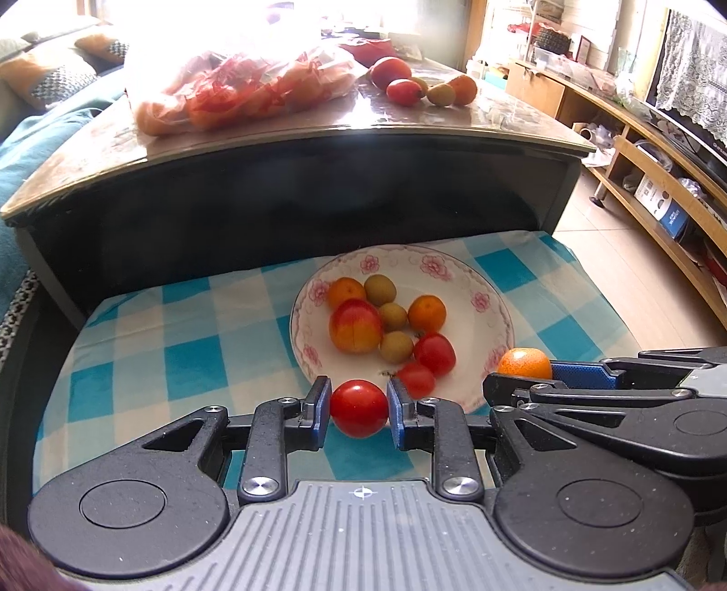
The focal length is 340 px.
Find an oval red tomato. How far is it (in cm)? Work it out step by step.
Pixel: (359, 407)
Edges: (358, 379), (358, 438)
Span in pixels = 438 - 379 = 59 px
Physical span ≈ 2.6 cm
Distance from the camera = focal length · physical span / span in pixels = 340 · 2.6 / 59 = 15.0 cm
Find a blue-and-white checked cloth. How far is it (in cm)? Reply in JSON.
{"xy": [155, 356], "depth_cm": 26.4}
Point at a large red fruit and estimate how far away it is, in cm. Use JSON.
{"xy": [387, 70], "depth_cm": 29.7}
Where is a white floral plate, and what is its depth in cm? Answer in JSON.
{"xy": [478, 327], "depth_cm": 28.8}
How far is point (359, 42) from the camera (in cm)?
39.3
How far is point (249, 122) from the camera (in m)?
0.24
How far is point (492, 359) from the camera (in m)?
0.26
